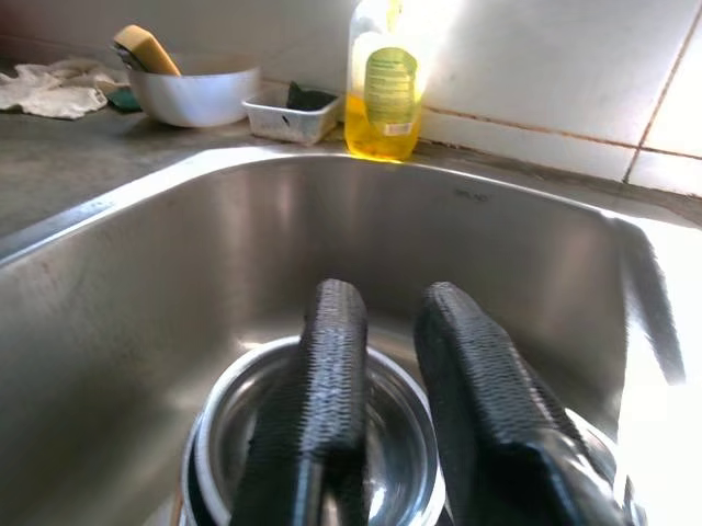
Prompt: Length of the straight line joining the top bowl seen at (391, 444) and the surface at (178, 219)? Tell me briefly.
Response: About 23.4 centimeters.

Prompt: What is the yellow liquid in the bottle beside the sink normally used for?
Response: It is normally used for washing dishes.

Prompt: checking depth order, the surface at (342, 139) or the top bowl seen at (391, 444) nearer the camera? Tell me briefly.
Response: Should be the top bowl seen at (391, 444).

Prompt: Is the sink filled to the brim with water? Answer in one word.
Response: No

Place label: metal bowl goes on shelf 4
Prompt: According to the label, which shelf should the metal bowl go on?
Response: The metal bowl should go on shelf 4.

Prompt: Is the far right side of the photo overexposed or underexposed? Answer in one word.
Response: Overexposed

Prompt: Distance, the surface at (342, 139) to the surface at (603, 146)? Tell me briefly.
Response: Roughly 23.4 centimeters.

